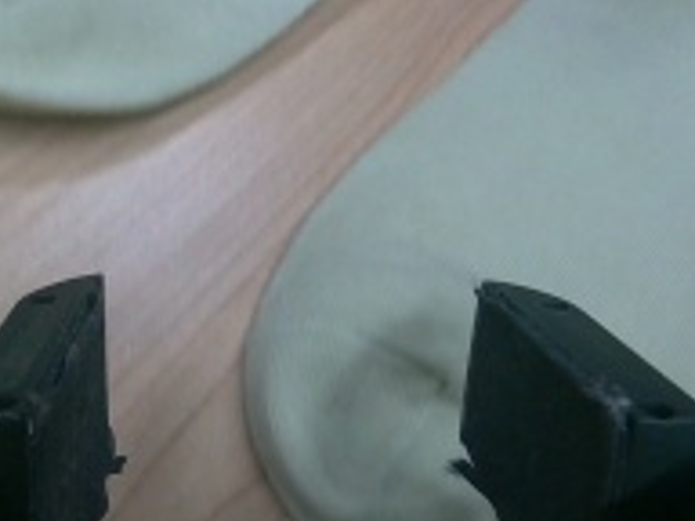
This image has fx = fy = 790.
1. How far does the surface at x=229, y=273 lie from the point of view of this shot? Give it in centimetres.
13.0
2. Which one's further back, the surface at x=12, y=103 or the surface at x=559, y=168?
surface at x=559, y=168
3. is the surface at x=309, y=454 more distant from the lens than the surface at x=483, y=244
no
